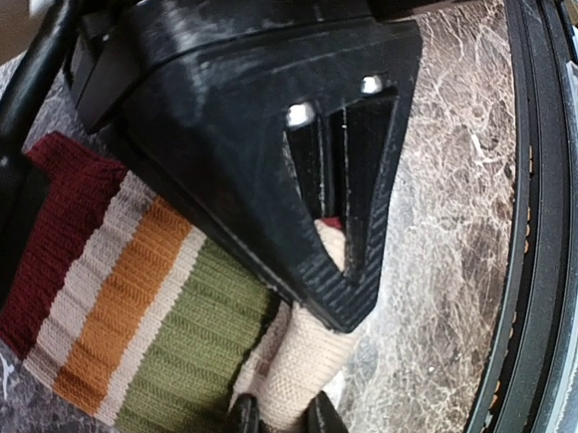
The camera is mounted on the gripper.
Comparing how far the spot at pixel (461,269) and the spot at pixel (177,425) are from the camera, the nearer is the spot at pixel (177,425).
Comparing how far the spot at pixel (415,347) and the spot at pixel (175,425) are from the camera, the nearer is the spot at pixel (175,425).
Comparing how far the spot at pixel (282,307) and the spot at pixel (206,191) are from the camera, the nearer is the spot at pixel (206,191).
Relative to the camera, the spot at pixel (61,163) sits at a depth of 101 mm.
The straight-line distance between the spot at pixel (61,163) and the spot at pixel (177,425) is 97 mm.
